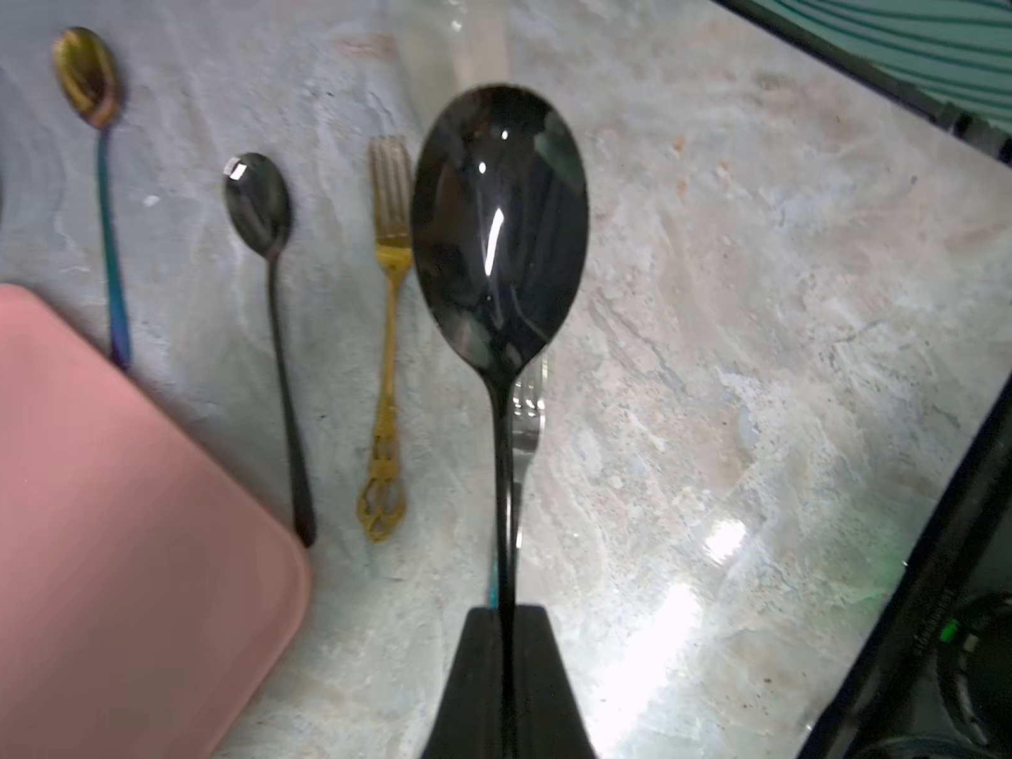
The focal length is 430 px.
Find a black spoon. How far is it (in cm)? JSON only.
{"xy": [254, 185], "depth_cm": 25.6}
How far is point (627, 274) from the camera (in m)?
0.25
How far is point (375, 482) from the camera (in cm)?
23.0
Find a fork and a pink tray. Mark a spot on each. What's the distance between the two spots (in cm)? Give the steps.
Fork: pixel (381, 501), depth ≈ 22.7 cm
Pink tray: pixel (111, 586), depth ≈ 22.4 cm
Gap in the image plane ≈ 14.8 cm
Depth gap = 22.7 - 22.4 = 0.3 cm
Total distance = √(gap in the image plane² + depth gap²) = √(14.8² + 0.3²) = 14.8 cm
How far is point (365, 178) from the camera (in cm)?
27.0
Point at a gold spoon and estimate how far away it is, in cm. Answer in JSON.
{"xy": [85, 69], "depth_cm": 27.1}
